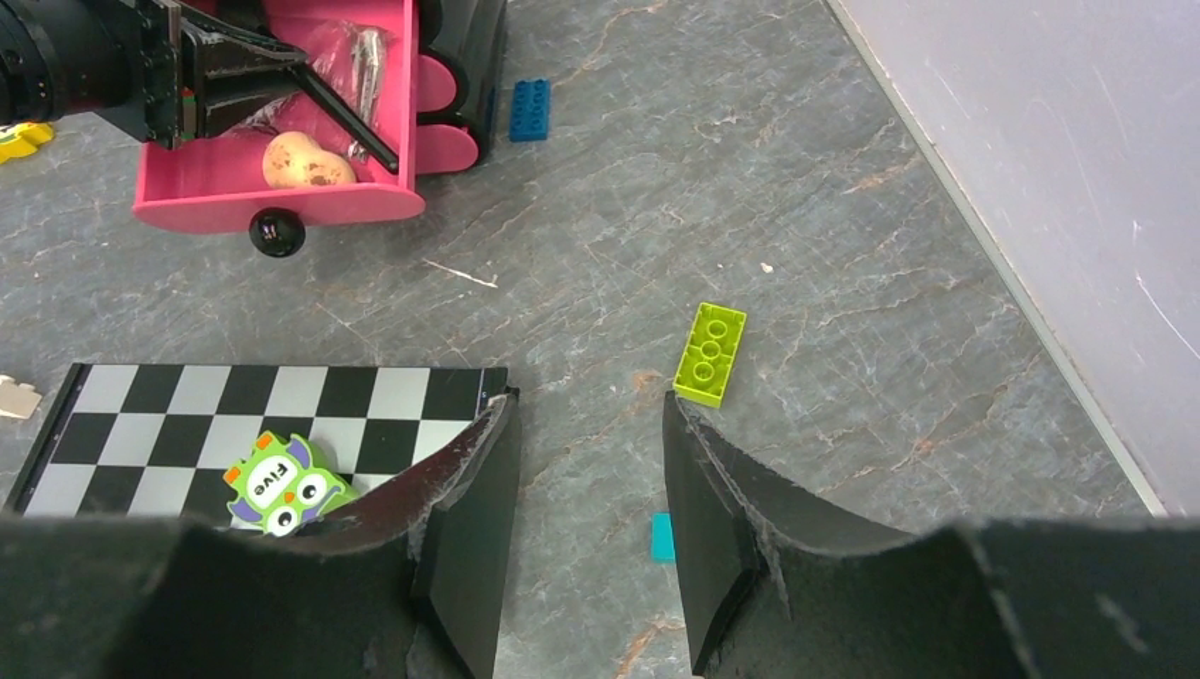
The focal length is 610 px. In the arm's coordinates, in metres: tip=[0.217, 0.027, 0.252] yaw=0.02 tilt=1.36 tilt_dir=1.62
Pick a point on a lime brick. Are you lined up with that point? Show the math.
Lime brick: at (711, 352)
Spot straight below the gripper: (643, 553)
Gap right in the image: about 0.051 m
Gap up in the image: about 0.125 m
Image right, in the arm's axes = (cos(yaw), sin(yaw)) = (cos(0.02), sin(0.02)) = (1.000, 0.020)
Image up, in the arm's axes = (-sin(yaw), cos(yaw)) = (-0.020, 1.000)
Move = gap right * image right + gap up * image up = 0.051 * (1.000, 0.020) + 0.125 * (-0.020, 1.000) = (0.048, 0.126) m
Target = tip + move = (0.217, 0.027) + (0.048, 0.126) = (0.265, 0.153) m
Length of the move = sqrt(0.048^2 + 0.126^2) = 0.135 m
Lined up (within 0.02 m)? 0.135 >= 0.02, so no
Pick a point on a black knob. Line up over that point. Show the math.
Black knob: at (276, 229)
Spot straight below the gripper: (643, 553)
Gap right in the image: about -0.203 m
Gap up in the image: about 0.168 m
Image right, in the arm's axes = (cos(yaw), sin(yaw)) = (cos(0.02), sin(0.02)) = (1.000, 0.020)
Image up, in the arm's axes = (-sin(yaw), cos(yaw)) = (-0.020, 1.000)
Move = gap right * image right + gap up * image up = -0.203 * (1.000, 0.020) + 0.168 * (-0.020, 1.000) = (-0.206, 0.164) m
Target = tip + move = (0.217, 0.027) + (-0.206, 0.164) = (0.011, 0.191) m
Length of the move = sqrt((-0.206)^2 + 0.164^2) = 0.263 m
Lined up to begin with (within 0.02 m)? 0.263 >= 0.02, so no
